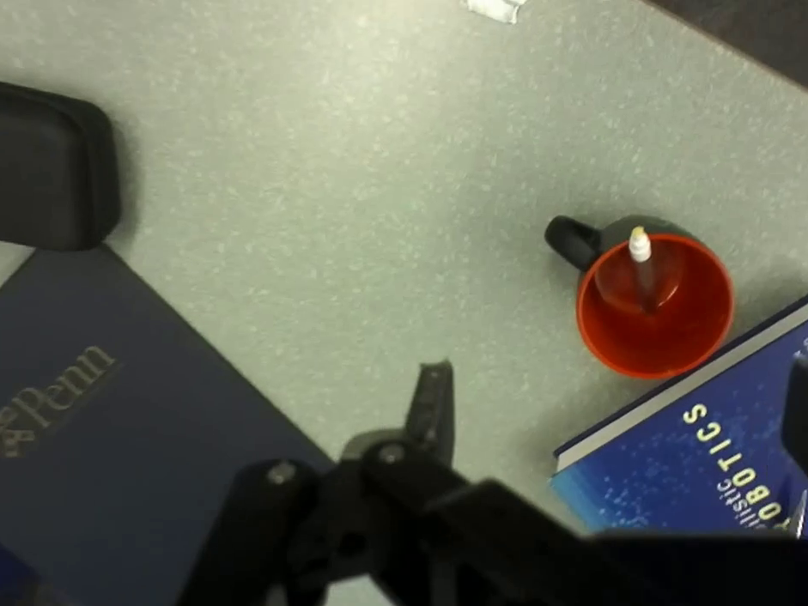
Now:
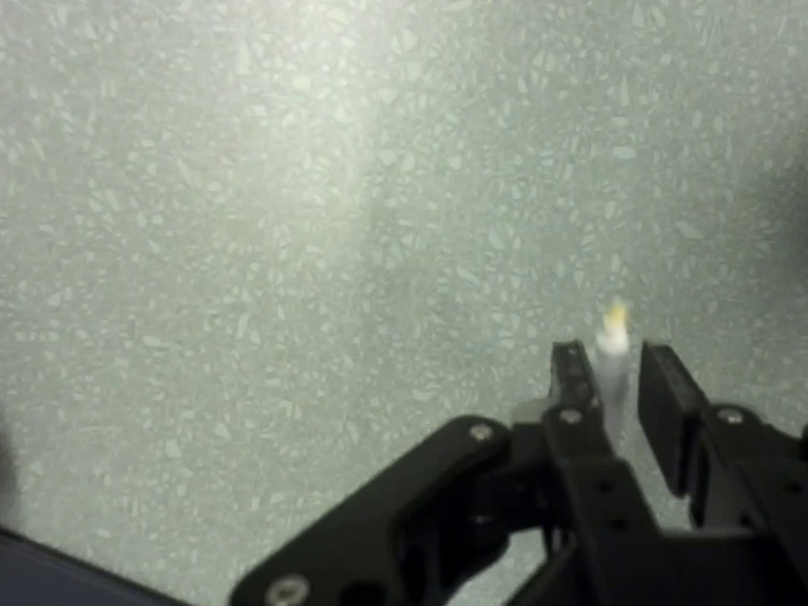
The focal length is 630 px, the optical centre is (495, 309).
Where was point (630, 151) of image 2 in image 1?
[488, 188]
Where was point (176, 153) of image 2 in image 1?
[277, 108]
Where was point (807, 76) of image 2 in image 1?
[577, 186]
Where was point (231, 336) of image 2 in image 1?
[271, 203]
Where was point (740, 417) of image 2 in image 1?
on the gripper
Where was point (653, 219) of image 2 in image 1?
[489, 224]
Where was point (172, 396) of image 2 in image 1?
[230, 221]
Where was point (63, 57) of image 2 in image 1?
[242, 45]
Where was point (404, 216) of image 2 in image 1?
[374, 178]
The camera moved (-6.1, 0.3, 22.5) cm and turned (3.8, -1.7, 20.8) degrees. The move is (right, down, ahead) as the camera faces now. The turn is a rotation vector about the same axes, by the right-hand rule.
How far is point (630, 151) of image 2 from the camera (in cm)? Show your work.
Same point in image 1: (488, 188)
Lens distortion: small
Without the rotation = (488, 188) rotated by (-3.8, 1.7, -20.8) degrees = (472, 237)
Shift in x = 472 - 630 = -158 px
Pixels from centre = 472 - 495 = -23 px
Depth = (focal length * move right - pixels from centre * move ahead) / shift = (630 * (-6.1) - (-23) * 22.5) / (-158) = (-3843 - (-517.5)) / (-158) = -3325.5 / (-158) = 21.0 cm
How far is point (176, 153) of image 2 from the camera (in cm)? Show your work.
Same point in image 1: (277, 108)
Lens distortion: small
Without the rotation = (277, 108) rotated by (-3.8, 1.7, -20.8) degrees = (252, 238)
Shift in y = 238 - 153 = 85 px
Pixels from centre = 238 - 309 = -71 px
Depth = (focal length * move down - pixels from centre * move ahead) / shift = (630 * 0.3 - (-71) * 22.5) / 85 = (189 - (-1597.5)) / 85 = 1786.5 / 85 = 21.0 cm
